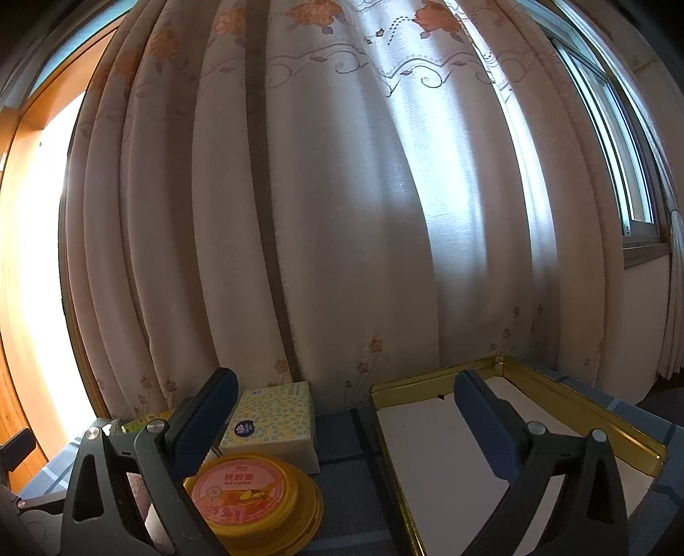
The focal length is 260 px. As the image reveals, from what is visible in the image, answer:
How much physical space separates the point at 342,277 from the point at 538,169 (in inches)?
14.21

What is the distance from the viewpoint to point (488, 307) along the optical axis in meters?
0.354

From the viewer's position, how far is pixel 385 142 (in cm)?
28.6

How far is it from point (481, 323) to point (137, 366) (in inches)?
20.39

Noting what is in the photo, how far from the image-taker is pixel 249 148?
283mm

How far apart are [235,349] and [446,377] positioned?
0.281 meters

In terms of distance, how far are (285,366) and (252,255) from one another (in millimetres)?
150

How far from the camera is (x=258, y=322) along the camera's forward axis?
1.026ft

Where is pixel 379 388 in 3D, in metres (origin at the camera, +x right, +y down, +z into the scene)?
(0.042, 0.115, 0.303)

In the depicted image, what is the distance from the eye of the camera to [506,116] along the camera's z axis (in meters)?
0.297

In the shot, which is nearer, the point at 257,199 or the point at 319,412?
the point at 257,199

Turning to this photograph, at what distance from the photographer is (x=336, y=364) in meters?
0.339

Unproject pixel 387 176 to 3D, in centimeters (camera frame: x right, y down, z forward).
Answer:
(5.1, -14.1, 29.4)

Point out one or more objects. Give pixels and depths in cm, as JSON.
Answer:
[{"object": "gold-rimmed tray", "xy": [445, 449], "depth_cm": 21.8}, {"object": "round yellow tin", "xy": [257, 496], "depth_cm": 13.7}]

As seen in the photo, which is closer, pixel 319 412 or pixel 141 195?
pixel 141 195

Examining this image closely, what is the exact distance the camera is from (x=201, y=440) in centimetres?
6.9

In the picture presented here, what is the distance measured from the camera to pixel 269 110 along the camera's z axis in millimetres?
275
